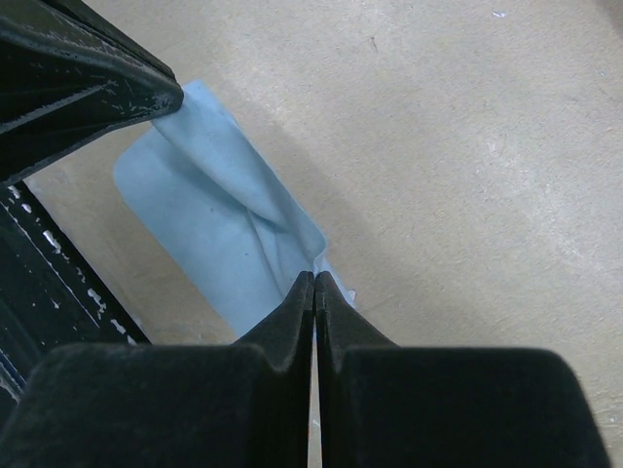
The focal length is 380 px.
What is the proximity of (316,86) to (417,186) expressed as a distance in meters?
0.070

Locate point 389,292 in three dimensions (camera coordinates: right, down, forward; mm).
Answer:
(36, 26, 190)

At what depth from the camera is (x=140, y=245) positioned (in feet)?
0.648

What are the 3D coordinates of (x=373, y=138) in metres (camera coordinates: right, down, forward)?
(0.027, -0.049, 0.188)

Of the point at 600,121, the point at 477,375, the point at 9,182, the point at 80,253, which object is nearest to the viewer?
the point at 477,375

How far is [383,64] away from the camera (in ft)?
0.610

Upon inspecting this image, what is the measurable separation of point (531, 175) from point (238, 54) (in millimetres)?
156

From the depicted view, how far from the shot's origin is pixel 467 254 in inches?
7.34

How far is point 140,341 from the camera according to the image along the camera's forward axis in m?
0.198

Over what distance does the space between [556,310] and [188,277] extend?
0.184 metres

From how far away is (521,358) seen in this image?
0.034 m

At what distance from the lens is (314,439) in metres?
0.095

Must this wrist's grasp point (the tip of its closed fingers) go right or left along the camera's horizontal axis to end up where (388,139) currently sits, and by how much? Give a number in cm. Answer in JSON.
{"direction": "right", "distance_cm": 3.6}

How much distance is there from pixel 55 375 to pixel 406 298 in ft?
0.560

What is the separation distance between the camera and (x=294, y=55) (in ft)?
0.619

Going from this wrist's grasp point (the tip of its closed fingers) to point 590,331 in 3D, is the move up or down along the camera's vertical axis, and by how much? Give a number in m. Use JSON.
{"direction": "down", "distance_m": 0.029}

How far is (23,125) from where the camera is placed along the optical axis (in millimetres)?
113

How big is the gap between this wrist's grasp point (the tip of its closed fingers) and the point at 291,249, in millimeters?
31

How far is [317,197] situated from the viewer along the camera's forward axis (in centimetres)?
19.0

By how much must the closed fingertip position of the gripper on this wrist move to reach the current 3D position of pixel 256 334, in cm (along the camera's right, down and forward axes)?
(-1.3, 0.6, -6.4)

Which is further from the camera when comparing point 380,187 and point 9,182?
point 380,187

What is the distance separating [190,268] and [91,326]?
60mm

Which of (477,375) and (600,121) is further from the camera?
(600,121)

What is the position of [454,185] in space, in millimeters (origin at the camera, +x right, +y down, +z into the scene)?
(66, -26, 186)

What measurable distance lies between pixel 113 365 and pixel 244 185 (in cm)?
14.6

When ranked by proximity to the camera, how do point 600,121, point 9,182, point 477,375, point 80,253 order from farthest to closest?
point 80,253
point 600,121
point 9,182
point 477,375
